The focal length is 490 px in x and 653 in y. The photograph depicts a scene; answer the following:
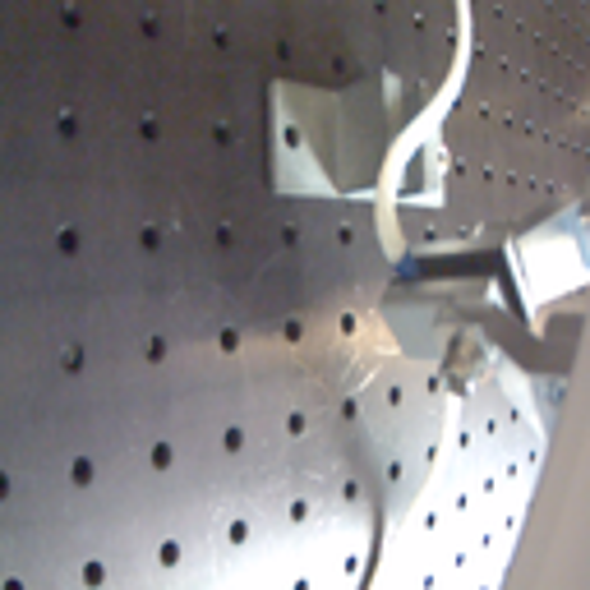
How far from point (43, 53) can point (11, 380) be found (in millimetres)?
70

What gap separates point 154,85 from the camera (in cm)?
13.8

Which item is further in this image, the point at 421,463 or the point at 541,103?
the point at 541,103

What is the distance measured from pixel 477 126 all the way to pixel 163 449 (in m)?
0.190

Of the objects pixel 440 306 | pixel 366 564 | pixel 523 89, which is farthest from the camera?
pixel 523 89

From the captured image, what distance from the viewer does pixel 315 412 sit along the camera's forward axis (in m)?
0.176

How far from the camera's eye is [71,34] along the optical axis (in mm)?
123

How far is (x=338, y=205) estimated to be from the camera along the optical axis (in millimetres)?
180

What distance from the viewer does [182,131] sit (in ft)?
0.473

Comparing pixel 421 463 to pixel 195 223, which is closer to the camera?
pixel 195 223

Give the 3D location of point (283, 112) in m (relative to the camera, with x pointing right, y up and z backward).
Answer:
(-0.005, 0.048, -0.162)

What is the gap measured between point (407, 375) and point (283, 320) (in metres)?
0.067

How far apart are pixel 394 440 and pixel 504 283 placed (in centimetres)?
9.4

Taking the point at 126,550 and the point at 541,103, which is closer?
the point at 126,550

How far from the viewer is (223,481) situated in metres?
0.154

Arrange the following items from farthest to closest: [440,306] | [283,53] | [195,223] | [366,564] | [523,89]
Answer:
[523,89] → [366,564] → [283,53] → [195,223] → [440,306]

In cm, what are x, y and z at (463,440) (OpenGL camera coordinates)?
(8.4, -5.4, -23.5)

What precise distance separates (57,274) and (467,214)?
0.184 meters

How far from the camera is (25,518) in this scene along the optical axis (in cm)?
11.8

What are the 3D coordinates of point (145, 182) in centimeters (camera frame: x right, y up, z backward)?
(-4.6, 2.6, -13.8)

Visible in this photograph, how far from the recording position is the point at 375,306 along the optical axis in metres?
0.192

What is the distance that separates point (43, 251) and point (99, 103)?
0.118ft

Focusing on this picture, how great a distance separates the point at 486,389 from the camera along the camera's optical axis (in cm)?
24.0
